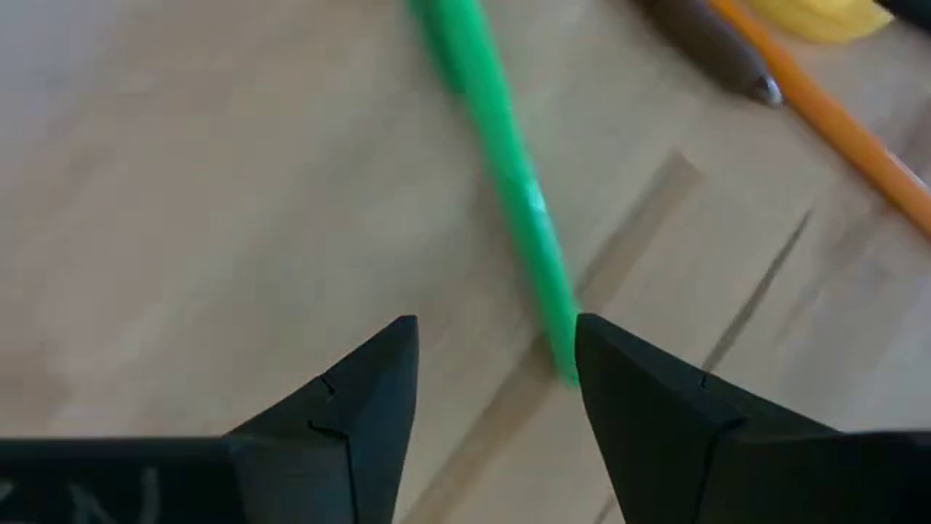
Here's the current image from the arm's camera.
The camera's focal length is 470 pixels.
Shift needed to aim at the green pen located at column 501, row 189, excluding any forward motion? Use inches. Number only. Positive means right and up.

(+0.0, +1.2)

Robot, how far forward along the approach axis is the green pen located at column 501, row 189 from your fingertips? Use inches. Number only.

1.2

